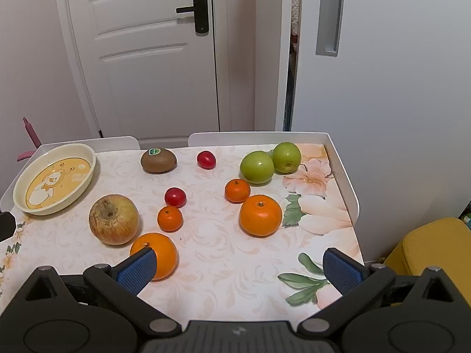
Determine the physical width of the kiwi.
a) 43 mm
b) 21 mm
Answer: a)
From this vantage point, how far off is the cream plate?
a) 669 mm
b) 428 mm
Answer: b)
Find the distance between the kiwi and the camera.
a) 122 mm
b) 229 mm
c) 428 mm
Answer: c)
